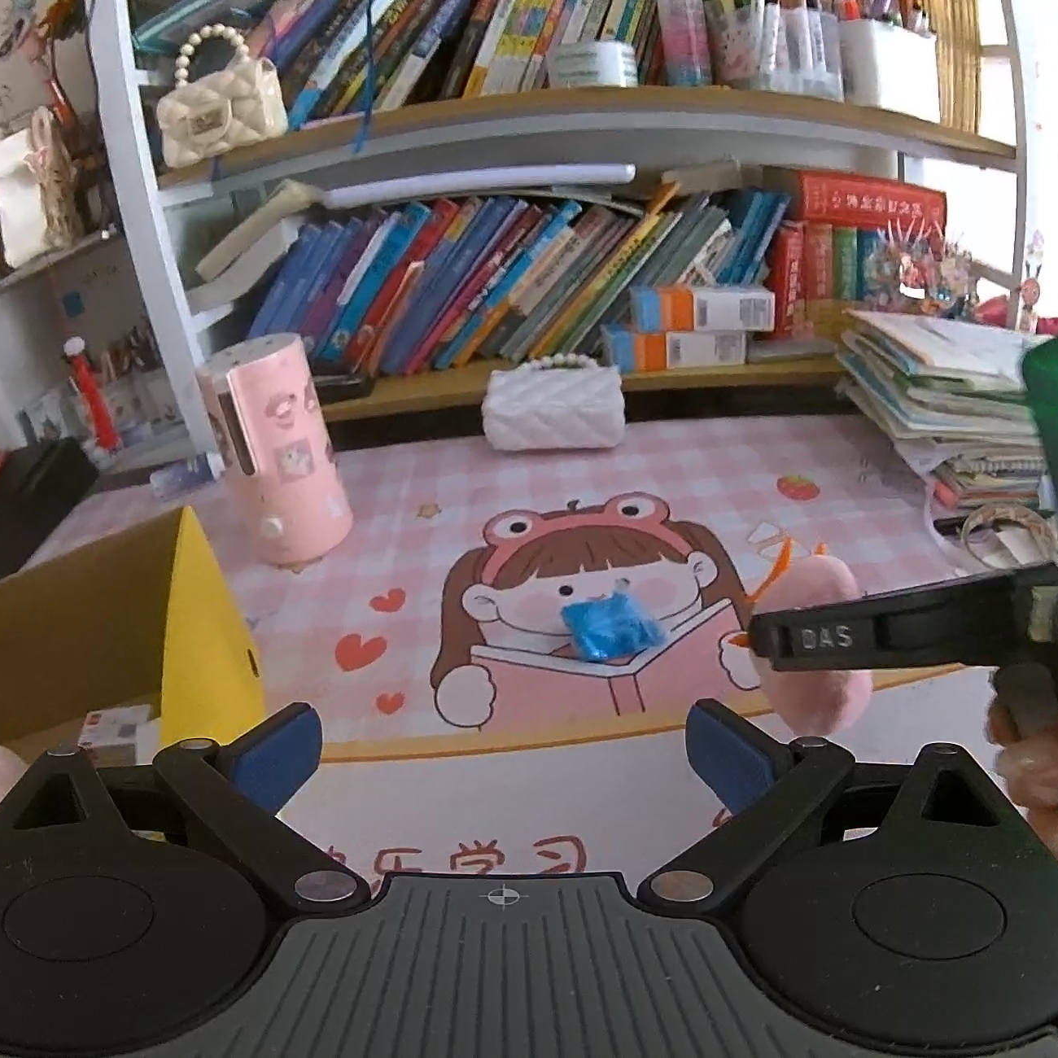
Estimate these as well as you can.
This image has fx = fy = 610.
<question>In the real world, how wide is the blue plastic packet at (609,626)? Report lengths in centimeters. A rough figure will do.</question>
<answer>4</answer>
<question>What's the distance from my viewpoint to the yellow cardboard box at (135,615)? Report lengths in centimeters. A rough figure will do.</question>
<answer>31</answer>
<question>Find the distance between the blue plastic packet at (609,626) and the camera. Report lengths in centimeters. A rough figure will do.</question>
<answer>33</answer>
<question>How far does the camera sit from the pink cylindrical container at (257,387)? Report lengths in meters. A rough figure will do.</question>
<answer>0.36</answer>
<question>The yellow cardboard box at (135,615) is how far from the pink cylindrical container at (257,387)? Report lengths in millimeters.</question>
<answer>165</answer>
